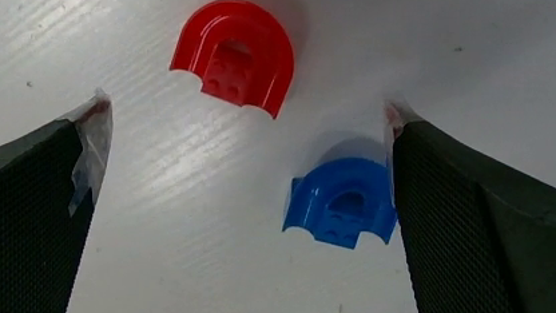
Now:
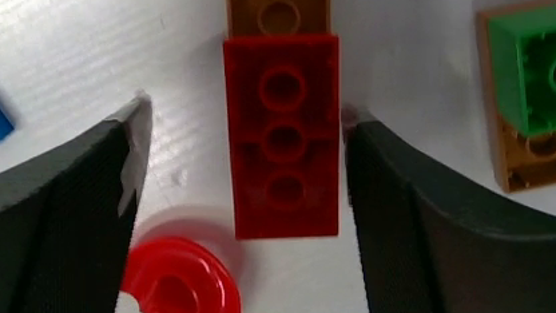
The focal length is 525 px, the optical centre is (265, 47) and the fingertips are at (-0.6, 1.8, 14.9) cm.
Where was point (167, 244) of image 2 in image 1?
[223, 8]
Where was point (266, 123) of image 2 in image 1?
out of view
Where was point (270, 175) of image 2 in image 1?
out of view
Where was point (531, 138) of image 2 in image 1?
out of view
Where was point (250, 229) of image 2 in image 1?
out of view
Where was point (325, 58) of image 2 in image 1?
out of view
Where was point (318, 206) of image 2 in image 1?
out of view
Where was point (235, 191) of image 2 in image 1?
out of view
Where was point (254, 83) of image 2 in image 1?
out of view
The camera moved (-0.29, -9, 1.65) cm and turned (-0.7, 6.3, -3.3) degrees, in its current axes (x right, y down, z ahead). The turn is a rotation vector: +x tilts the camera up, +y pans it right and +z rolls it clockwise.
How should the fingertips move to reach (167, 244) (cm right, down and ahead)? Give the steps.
Same point in image 1: (223, 8)
Lens distortion: small
Corrected for the turn = (223, 8) rotated by (0.7, -6.3, 3.3) degrees = (167, -3)
Parallax in y = -3 - 244 = -247 px
Pixels from centre = -3 - 47 = -50 px
Depth = (focal length * move down - pixels from centre * move ahead) / parallax = (525 * (-9) - (-50) * 1.65) / (-247) = (-4725 - (-82.5)) / (-247) = -4642.5 / (-247) = 18.8 cm
Right of the camera = (x - centre x) * depth / focal length = (167 - 265) * 18.8 / 525 = -3.5 cm
Down from the camera = (y - centre y) * depth / focal length = (244 - 47) * 18.8 / 525 = 7.1 cm
From the fingertips = (right, down, depth) - fingertips = (-3.5, 7.1, 18.8) - (-0.6, 1.8, 14.9) = (-2.9, 5.3, 3.9) cm
Between the fingers? no
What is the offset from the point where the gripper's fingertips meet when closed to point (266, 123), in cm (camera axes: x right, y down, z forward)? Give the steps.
Same point in image 1: out of view, so can't triangulate
Estimated depth ≈ 15.0 cm
Right of the camera = (x - centre x) * depth / focal length = (266 - 265) * 15.0 / 525 = 0.0 cm
Down from the camera = (y - centre y) * depth / focal length = (123 - 47) * 15.0 / 525 = 2.2 cm
From the fingertips = (right, down, depth) - fingertips = (0.0, 2.2, 15.0) - (-0.6, 1.8, 14.9) = (0.6, 0.4, 0.1) cm
Between the fingers? yes
